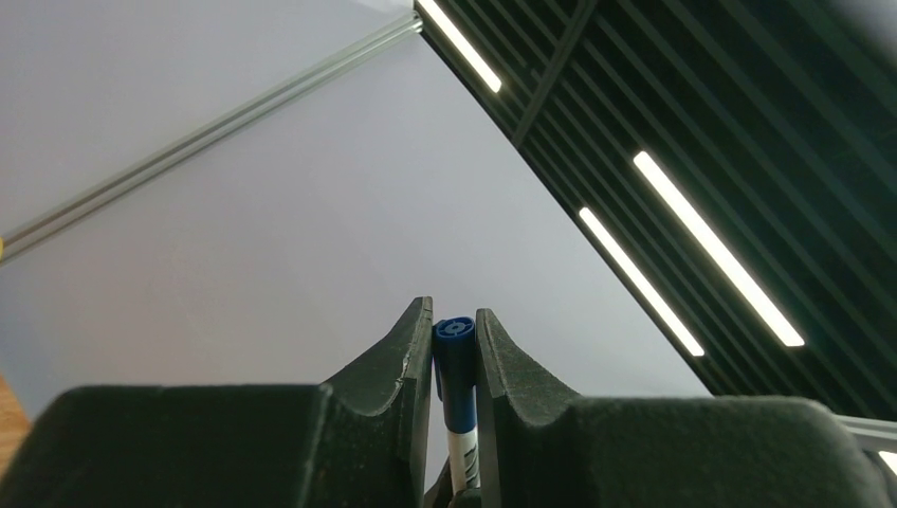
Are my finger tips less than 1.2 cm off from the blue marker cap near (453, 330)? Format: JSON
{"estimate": false}
